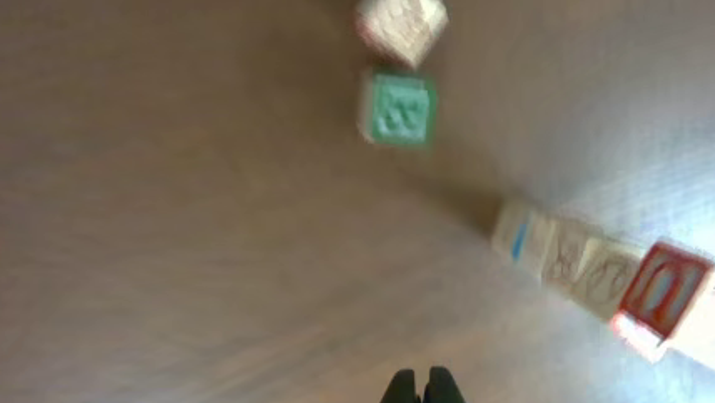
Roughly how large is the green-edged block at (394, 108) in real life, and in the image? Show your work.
True span ≈ 3.3 cm
Opposite edges: (364, 104), (435, 115)
Span in pixels = √((435 - 364)² + (115 - 104)²) = 72 px
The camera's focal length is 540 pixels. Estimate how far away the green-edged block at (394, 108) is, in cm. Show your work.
Distance from the camera = focal length · true span / span in pixels = 540 · 3.3 / 72 = 24.8 cm
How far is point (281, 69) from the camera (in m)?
0.261
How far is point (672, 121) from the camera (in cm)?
32.1
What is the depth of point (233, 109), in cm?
25.9
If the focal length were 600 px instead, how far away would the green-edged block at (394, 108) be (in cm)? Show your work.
Distance from the camera = focal length · true span / span in pixels = 600 · 3.3 / 72 = 27.5 cm
